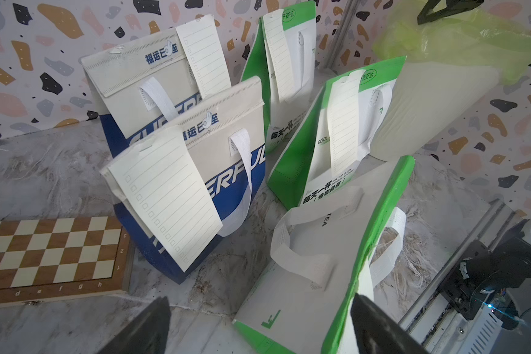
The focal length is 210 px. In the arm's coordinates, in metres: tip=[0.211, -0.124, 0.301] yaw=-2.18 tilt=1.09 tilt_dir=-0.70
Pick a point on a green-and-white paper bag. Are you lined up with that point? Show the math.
Green-and-white paper bag: pixel (282, 64)
Spot straight below the gripper: (231, 333)
Offset right in the picture ≈ 0.058 m
Offset up in the picture ≈ 0.405 m
Picture right, in the arm's axes = (cos(yaw), sin(yaw)) = (cos(-2.18), sin(-2.18)) = (-0.572, -0.820)
Picture up, in the arm's axes = (-sin(yaw), cos(yaw)) = (0.820, -0.572)
Move = offset right × picture right + offset up × picture up = 0.058 × (-0.572, -0.820) + 0.405 × (0.820, -0.572) = (0.299, -0.279) m
Goal = tip + move = (0.211, -0.124) + (0.299, -0.279) = (0.510, -0.403) m
Distance to move = √(0.299² + (-0.279)²) = 0.409 m
Lined up (within 0.02 m)? 0.409 ≥ 0.02, so no
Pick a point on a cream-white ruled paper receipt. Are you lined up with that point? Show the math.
Cream-white ruled paper receipt: pixel (156, 174)
Spot straight below the gripper: (231, 333)
Offset right in the picture ≈ -0.084 m
Offset up in the picture ≈ 0.100 m
Picture right, in the arm's axes = (cos(yaw), sin(yaw)) = (cos(-2.18), sin(-2.18)) = (-0.572, -0.820)
Picture up, in the arm's axes = (-sin(yaw), cos(yaw)) = (0.820, -0.572)
Move = offset right × picture right + offset up × picture up = -0.084 × (-0.572, -0.820) + 0.100 × (0.820, -0.572) = (0.130, 0.012) m
Goal = tip + move = (0.211, -0.124) + (0.130, 0.012) = (0.341, -0.112) m
Distance to move = √(0.130² + 0.012²) = 0.131 m
Lined up (within 0.02 m)? 0.131 ≥ 0.02, so no
